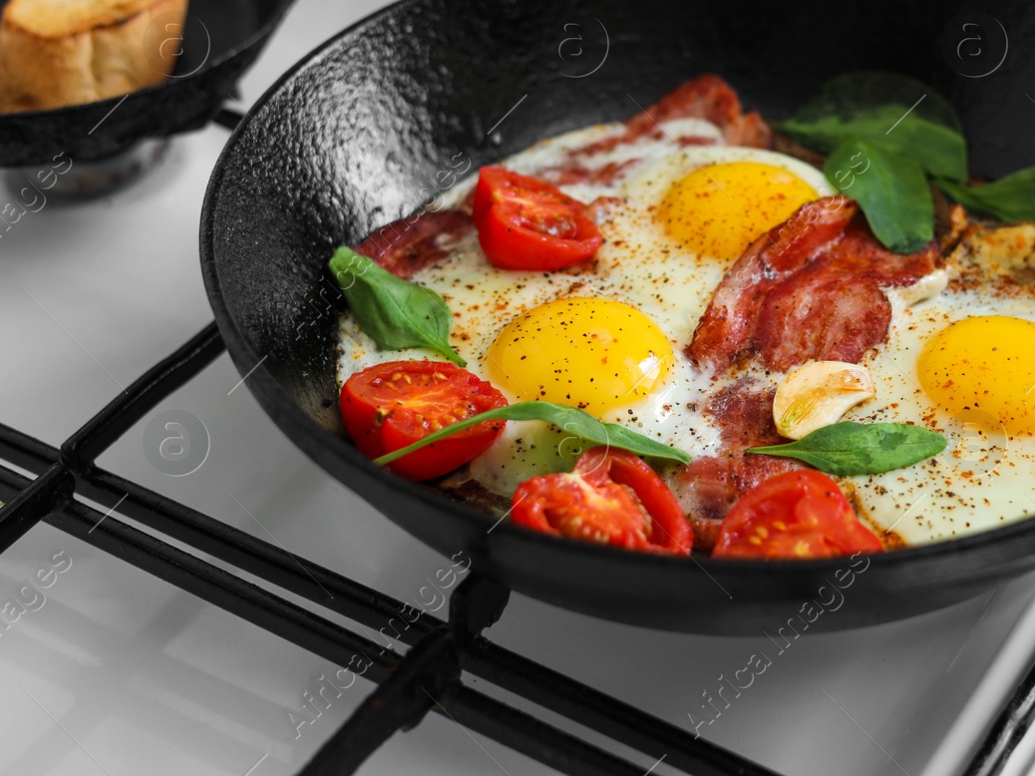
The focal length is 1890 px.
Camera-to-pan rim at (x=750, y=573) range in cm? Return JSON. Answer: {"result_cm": 36.6}
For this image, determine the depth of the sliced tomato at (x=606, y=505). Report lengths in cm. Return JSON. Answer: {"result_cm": 40.7}
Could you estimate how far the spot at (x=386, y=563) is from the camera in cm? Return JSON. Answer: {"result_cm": 44.7}
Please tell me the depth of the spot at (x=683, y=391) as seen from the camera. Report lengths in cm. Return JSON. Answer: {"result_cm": 47.0}
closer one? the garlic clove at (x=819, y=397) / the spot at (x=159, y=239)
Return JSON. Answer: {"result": "garlic clove at (x=819, y=397)"}
